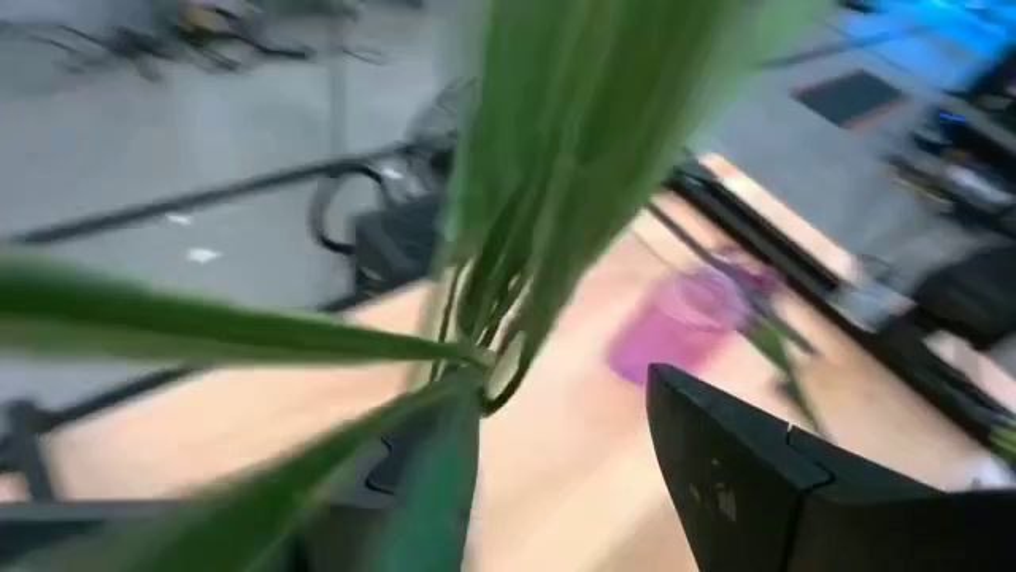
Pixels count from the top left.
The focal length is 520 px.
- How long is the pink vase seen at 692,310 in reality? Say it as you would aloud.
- Nine centimetres
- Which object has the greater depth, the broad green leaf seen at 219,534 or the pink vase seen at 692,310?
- The pink vase
